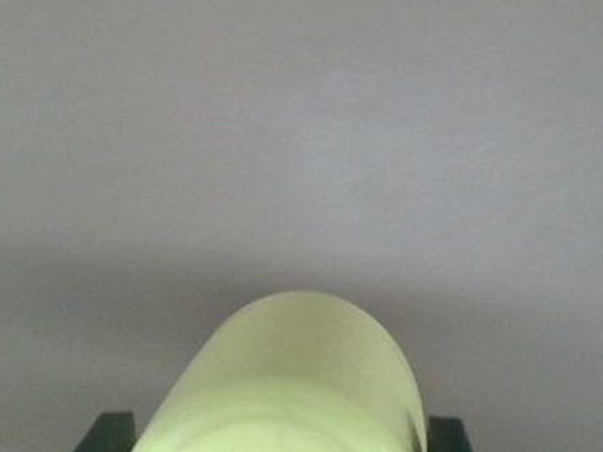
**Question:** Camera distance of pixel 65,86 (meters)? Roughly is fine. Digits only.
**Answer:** 0.31

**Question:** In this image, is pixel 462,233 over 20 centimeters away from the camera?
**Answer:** yes

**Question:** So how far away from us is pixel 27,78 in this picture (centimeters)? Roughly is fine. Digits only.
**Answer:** 31

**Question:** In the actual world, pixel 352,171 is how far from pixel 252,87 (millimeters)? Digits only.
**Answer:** 54

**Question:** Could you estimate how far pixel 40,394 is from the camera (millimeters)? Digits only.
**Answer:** 311

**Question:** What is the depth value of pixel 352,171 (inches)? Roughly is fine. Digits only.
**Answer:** 12

